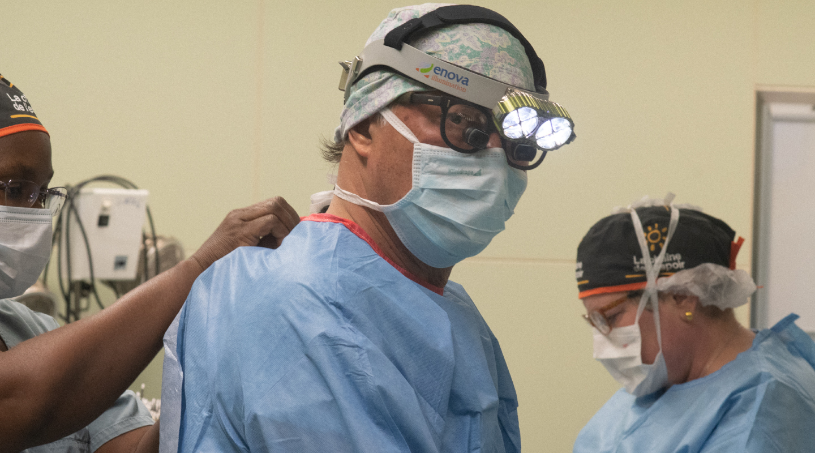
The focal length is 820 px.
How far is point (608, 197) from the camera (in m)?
1.715
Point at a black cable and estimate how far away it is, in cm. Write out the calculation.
Pixel: (58, 243)
Endpoints: (66, 321), (112, 176)
Size in the image = √((112 − 66)² + (321 − 176)²) = 152 px
Physical size ≈ 28.1 cm
Distance = focal length × physical size / size in the image = 820 × 28.1 / 152 = 151.6 cm
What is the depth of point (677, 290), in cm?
124.3
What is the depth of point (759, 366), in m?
1.178
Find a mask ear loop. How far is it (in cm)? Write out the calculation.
Pixel: (653, 267)
Endpoints: (659, 349), (670, 202)
Size in the image = √((670 − 659)² + (349 − 202)²) = 147 px
Physical size ≈ 22.4 cm
Distance = focal length × physical size / size in the image = 820 × 22.4 / 147 = 125.0 cm
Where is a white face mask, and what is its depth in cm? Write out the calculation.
Pixel: (449, 200)
Endpoints: (333, 193), (522, 191)
Size in the image = √((522 − 333)² + (193 − 191)²) = 189 px
Physical size ≈ 18.7 cm
Distance = focal length × physical size / size in the image = 820 × 18.7 / 189 = 81.1 cm
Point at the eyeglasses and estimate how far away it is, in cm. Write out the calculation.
Pixel: (476, 130)
Endpoints: (411, 94), (538, 165)
Size in the image = √((538 − 411)² + (165 − 94)²) = 145 px
Physical size ≈ 14.1 cm
Distance = focal length × physical size / size in the image = 820 × 14.1 / 145 = 79.7 cm
